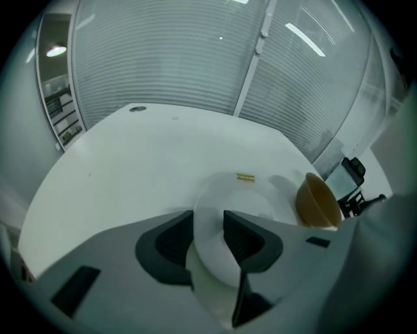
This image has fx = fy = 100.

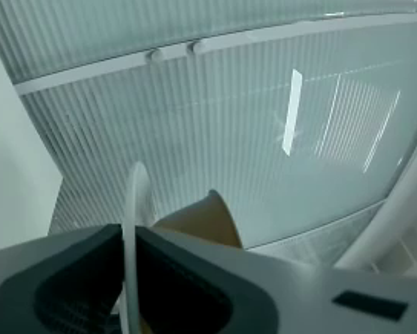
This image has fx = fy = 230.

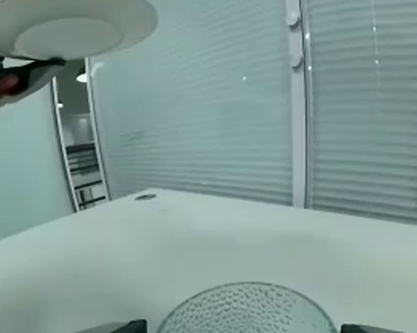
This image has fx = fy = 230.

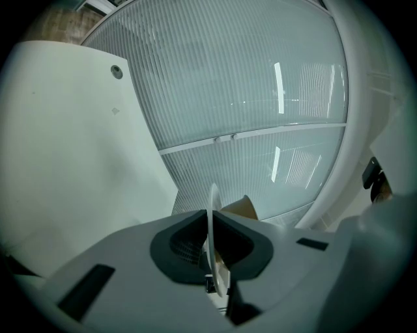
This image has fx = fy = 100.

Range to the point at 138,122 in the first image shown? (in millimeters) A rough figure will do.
From where the picture was taken, the point at 138,122 in the first image shown is about 229 mm away.
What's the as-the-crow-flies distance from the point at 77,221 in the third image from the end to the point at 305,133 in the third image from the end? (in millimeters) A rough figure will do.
In the real scene, the point at 77,221 in the third image from the end and the point at 305,133 in the third image from the end are separated by 917 mm, point to point.
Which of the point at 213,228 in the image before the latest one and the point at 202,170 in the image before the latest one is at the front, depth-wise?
Checking the point at 213,228 in the image before the latest one against the point at 202,170 in the image before the latest one, the one with less depth is the point at 213,228 in the image before the latest one.
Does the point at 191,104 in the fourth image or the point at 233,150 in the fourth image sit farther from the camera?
Of the point at 191,104 in the fourth image and the point at 233,150 in the fourth image, the one farther from the camera is the point at 233,150 in the fourth image.
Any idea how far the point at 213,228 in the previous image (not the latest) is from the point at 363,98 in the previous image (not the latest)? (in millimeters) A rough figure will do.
A straight line from the point at 213,228 in the previous image (not the latest) to the point at 363,98 in the previous image (not the latest) would be 422 mm long.
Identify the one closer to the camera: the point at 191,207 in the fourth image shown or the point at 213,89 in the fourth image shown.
Between the point at 191,207 in the fourth image shown and the point at 213,89 in the fourth image shown, the one that comes first in depth is the point at 213,89 in the fourth image shown.
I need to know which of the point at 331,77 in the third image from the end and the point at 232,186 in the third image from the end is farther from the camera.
Out of the point at 331,77 in the third image from the end and the point at 232,186 in the third image from the end, the one further from the camera is the point at 232,186 in the third image from the end.
